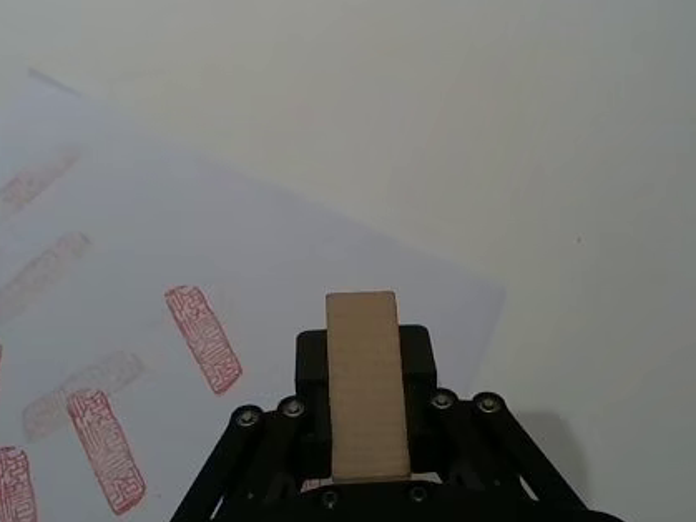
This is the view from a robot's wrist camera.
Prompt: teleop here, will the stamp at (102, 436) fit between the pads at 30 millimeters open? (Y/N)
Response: Y

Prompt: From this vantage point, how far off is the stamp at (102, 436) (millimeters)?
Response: 211 millimeters

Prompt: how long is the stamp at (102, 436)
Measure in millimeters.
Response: 41 millimeters

